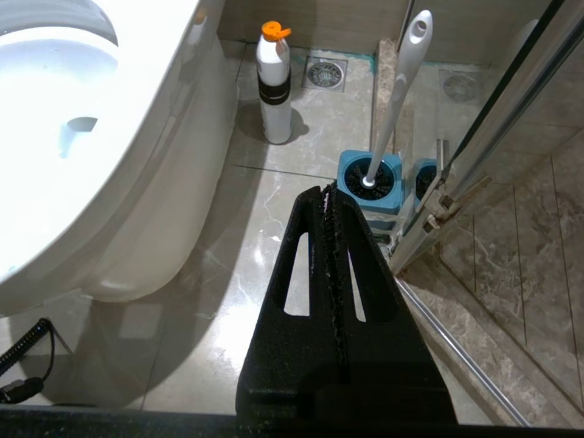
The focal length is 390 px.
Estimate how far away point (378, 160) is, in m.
0.557
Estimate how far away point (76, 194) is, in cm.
34.7
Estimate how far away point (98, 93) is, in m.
0.572
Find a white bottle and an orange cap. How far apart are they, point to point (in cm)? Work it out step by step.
White bottle: at (274, 69), depth ≈ 64.1 cm
Orange cap: at (274, 34), depth ≈ 59.3 cm
Offset in the image plane ≈ 3.5 cm
Depth offset = 64.1 − 59.3 = 4.8 cm
Total distance = √(offset in the image plane² + depth offset²) = √(3.5² + 4.8²) = 5.9 cm
